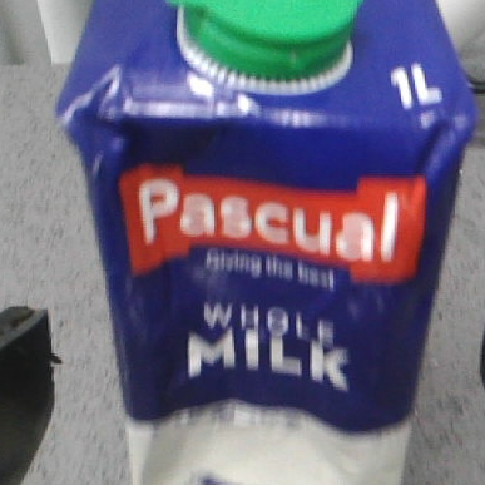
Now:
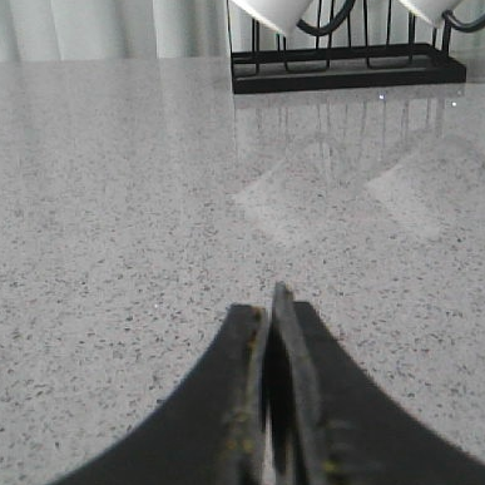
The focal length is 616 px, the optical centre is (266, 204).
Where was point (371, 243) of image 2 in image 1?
out of view
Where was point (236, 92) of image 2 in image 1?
hidden
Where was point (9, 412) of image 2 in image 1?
out of view
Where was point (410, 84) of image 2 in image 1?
hidden
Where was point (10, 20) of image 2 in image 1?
out of view
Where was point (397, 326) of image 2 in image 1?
out of view
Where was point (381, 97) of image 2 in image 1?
hidden
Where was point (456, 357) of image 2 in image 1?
out of view
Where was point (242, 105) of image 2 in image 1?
hidden
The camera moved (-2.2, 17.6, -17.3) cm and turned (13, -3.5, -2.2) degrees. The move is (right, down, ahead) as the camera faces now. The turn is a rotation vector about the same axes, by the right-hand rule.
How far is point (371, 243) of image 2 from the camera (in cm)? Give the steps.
Match in image 1: out of view, so can't triangulate
Depth by eye ≈ 31.6 cm
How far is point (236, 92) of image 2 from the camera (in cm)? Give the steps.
Match in image 1: hidden, so can't triangulate
Depth by eye ≈ 58.9 cm
